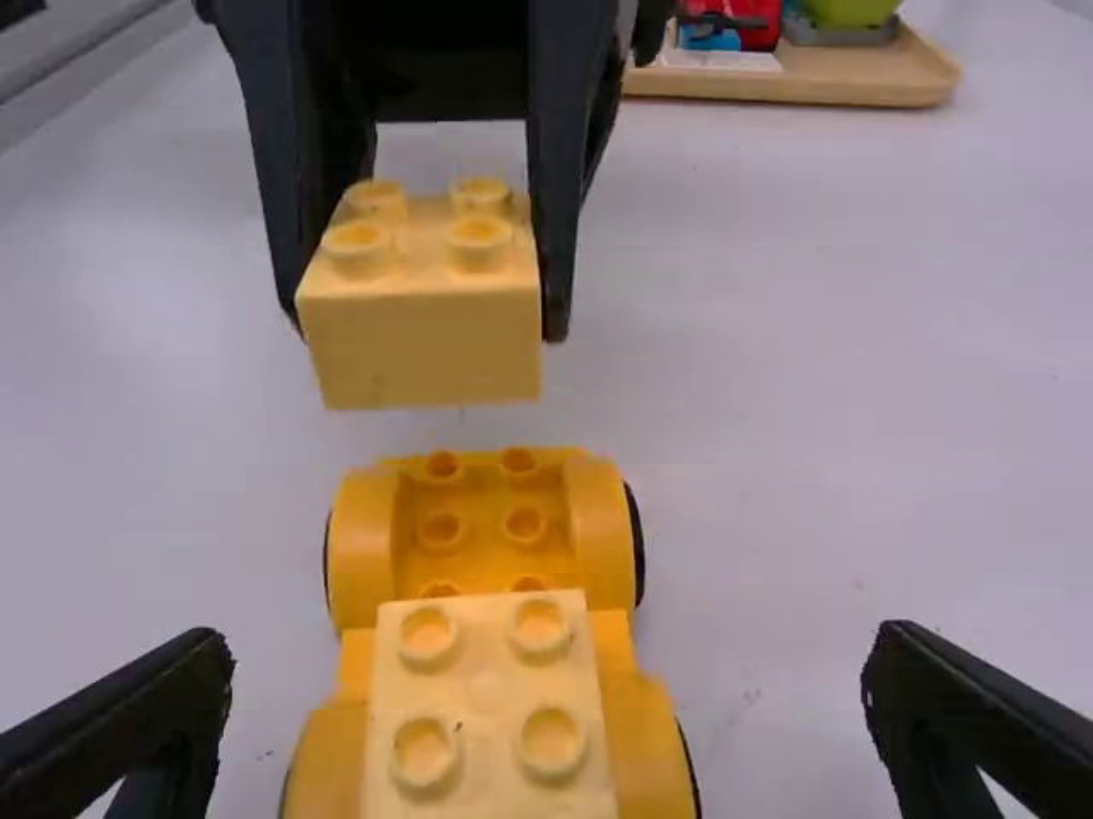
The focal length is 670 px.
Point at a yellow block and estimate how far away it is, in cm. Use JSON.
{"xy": [427, 350], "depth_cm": 9.1}
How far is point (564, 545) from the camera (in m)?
0.128
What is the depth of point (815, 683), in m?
0.132
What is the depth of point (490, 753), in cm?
8.3
